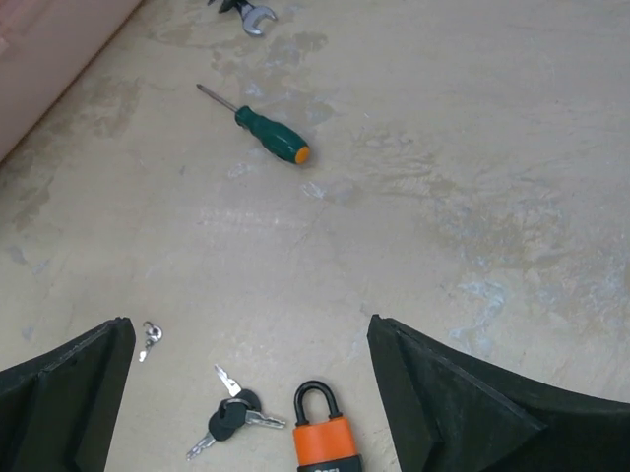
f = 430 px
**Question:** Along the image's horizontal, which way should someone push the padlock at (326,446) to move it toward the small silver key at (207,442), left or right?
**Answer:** Left.

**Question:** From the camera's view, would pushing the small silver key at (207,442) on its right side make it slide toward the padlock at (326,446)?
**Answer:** No.

